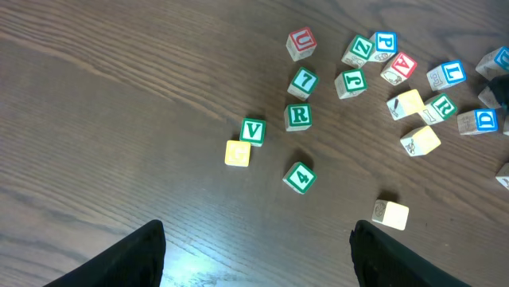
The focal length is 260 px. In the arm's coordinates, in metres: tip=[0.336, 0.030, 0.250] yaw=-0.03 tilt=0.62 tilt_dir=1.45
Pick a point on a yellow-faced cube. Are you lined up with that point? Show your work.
Yellow-faced cube: at (237, 147)
Going straight down, the gripper lands at: (241, 199)
Error right in the image ≈ -0.008 m
Error up in the image ≈ 0.066 m
Image right, in the arm's axes = (cos(yaw), sin(yaw)) = (cos(-0.03), sin(-0.03)) = (1.000, -0.030)
Image up, in the arm's axes = (-sin(yaw), cos(yaw)) = (0.030, 1.000)
Move = error right * image right + error up * image up = -0.008 * (1.000, -0.030) + 0.066 * (0.030, 1.000) = (-0.006, 0.066) m
New position = tip + move = (0.336, 0.030) + (-0.006, 0.066) = (0.330, 0.096) m
Length of the move = sqrt((-0.006)^2 + 0.066^2) = 0.066 m
Lined up (within 0.02 m)? 0.066 >= 0.02, so no
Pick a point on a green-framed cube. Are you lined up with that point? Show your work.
Green-framed cube: at (299, 178)
Going straight down, the gripper lands at: (241, 199)
Error right in the image ≈ 0.072 m
Error up in the image ≈ 0.028 m
Image right, in the arm's axes = (cos(yaw), sin(yaw)) = (cos(-0.03), sin(-0.03)) = (1.000, -0.030)
Image up, in the arm's axes = (-sin(yaw), cos(yaw)) = (0.030, 1.000)
Move = error right * image right + error up * image up = 0.072 * (1.000, -0.030) + 0.028 * (0.030, 1.000) = (0.073, 0.026) m
New position = tip + move = (0.336, 0.030) + (0.073, 0.026) = (0.409, 0.056) m
Length of the move = sqrt(0.073^2 + 0.026^2) = 0.077 m
Lined up (within 0.02 m)? 0.077 >= 0.02, so no
